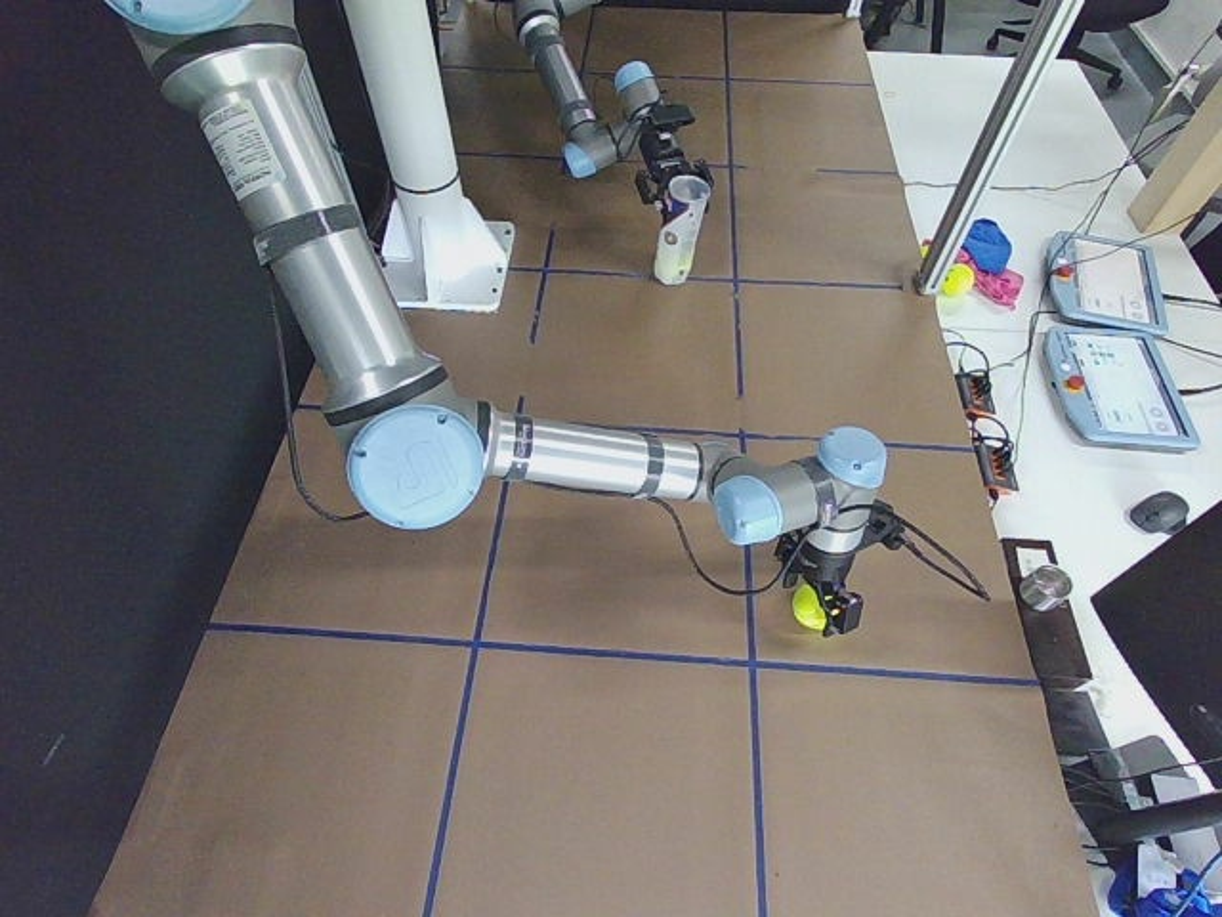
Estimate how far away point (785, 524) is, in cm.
77.9
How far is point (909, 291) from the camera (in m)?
1.443
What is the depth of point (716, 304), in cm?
143.0
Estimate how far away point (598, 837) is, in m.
0.883
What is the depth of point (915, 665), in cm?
100.7
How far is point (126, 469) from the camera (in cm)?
96.1
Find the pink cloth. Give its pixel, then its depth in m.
(1005, 287), 1.581 m
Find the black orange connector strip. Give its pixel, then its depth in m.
(995, 459), 1.288 m
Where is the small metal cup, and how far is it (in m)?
(1045, 587), 1.088 m
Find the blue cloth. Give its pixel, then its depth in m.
(988, 245), 1.671 m
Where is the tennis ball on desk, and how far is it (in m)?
(959, 281), 1.550 m
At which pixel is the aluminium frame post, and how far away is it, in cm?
(1039, 48), 103.5 cm
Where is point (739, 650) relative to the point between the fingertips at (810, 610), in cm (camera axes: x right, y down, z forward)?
-10.1, 5.9, 0.5
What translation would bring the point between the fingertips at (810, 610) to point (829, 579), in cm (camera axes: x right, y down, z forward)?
-0.6, -6.4, -10.6
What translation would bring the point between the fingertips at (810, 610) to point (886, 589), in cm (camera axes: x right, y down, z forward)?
13.4, -1.8, 6.0
